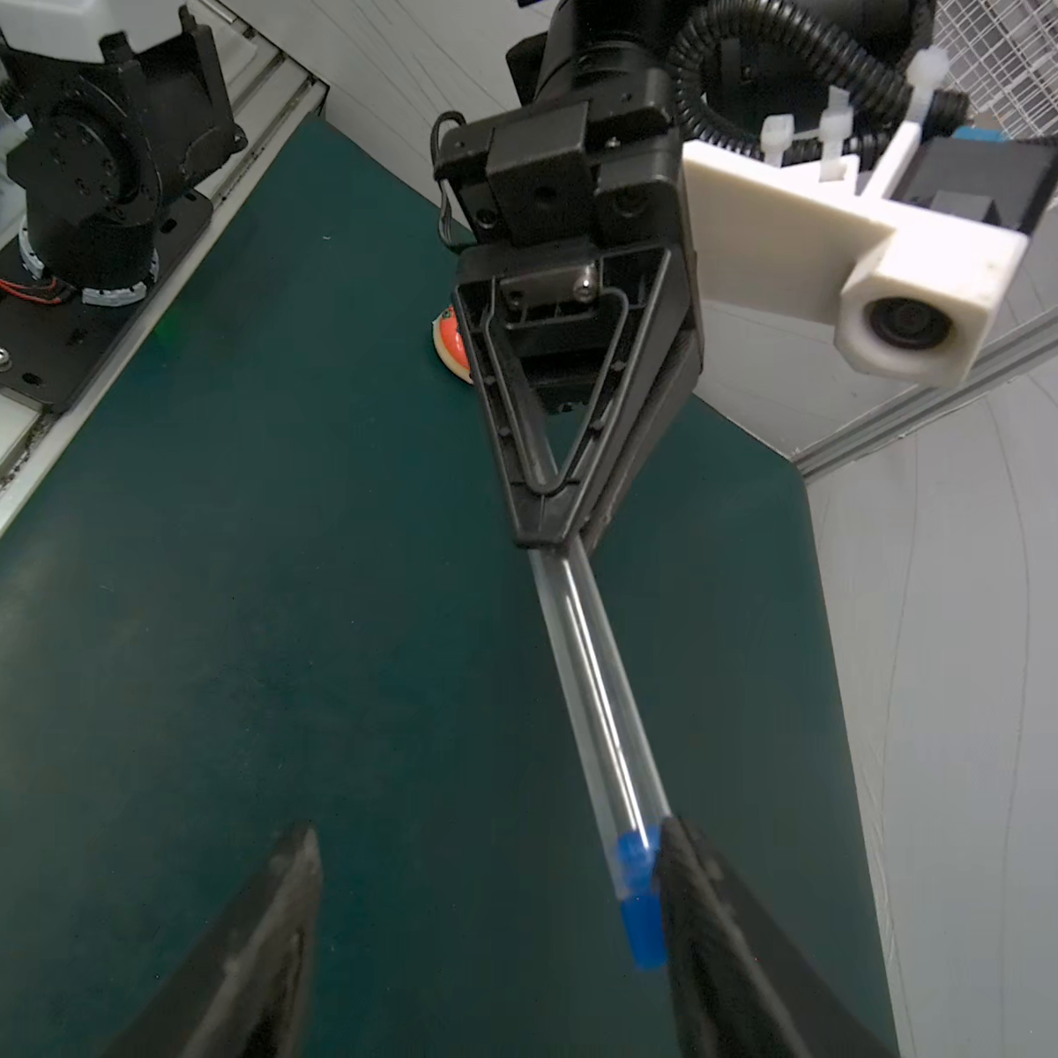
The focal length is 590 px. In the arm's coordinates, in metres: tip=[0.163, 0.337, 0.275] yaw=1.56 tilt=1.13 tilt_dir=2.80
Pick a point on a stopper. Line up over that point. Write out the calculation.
Stopper: at (638, 908)
Going straight down, the gripper lands at: (167, 890)
Error right in the image: about 0.038 m
Error up in the image: about -0.007 m
Image right, in the arm's axes = (cos(yaw), sin(yaw)) = (cos(1.56), sin(1.56)) = (0.011, 1.000)
Image up, in the arm's axes = (-sin(yaw), cos(yaw)) = (-1.000, 0.011)
Move = error right * image right + error up * image up = 0.038 * (0.011, 1.000) + (-0.007) * (-1.000, 0.011) = (0.007, 0.038) m
Target = tip + move = (0.163, 0.337) + (0.007, 0.038) = (0.170, 0.375) m
Distance to move = sqrt(0.007^2 + 0.038^2) = 0.039 m
Lined up already (within 0.02 m)? 0.039 >= 0.02, so no
